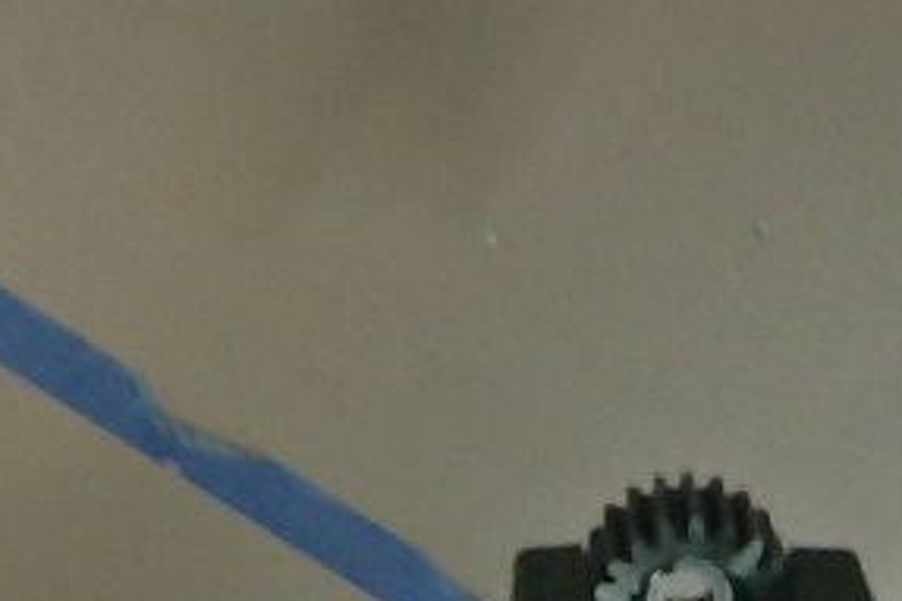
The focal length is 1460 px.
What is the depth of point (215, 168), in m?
0.21
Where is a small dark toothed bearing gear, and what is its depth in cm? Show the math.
Position in the image: (686, 558)
Opposite edges: (595, 589), (777, 589)
Span in the image = 777 - 595 = 182 px
True span ~ 1.8 cm
Depth = focal length * true span / span in the image = 1460 * 1.8 / 182 = 14.4 cm
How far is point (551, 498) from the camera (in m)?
0.22
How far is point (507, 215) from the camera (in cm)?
21.6
